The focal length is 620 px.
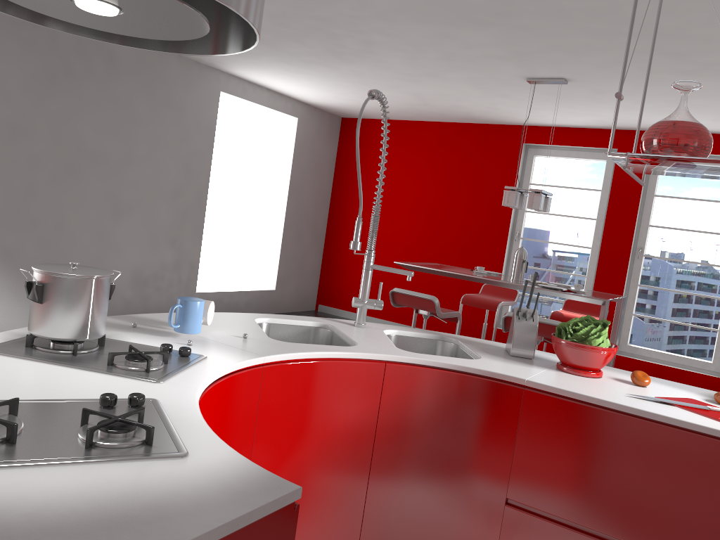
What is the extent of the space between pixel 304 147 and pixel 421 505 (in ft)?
20.0

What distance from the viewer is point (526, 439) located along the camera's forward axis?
199 cm

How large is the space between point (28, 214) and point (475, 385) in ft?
13.9

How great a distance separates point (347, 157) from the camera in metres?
8.19

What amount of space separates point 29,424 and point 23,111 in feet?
14.6

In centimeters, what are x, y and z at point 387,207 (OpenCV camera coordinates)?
(35, -79, 787)

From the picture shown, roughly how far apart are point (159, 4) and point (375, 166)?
22.6 feet

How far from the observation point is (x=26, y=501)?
0.82 m

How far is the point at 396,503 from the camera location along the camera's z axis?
212 centimetres

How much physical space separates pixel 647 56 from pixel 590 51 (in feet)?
1.14

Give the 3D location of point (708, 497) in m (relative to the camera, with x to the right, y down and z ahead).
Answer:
(0.96, 0.63, 1.72)

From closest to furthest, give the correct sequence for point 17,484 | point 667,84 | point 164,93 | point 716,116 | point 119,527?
point 119,527 < point 17,484 < point 667,84 < point 716,116 < point 164,93

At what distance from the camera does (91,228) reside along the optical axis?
5403mm

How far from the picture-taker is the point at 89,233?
540cm

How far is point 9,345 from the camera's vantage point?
1520 millimetres

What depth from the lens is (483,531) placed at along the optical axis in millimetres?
2062

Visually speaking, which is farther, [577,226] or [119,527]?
[577,226]

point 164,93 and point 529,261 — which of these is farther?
point 529,261

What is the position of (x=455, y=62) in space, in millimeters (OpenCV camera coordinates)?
(734, -1596, 4806)

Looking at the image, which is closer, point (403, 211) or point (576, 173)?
point (576, 173)

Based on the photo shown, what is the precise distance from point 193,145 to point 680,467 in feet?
17.9

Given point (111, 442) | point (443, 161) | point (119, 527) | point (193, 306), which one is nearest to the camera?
point (119, 527)

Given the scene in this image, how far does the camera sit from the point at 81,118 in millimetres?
5163
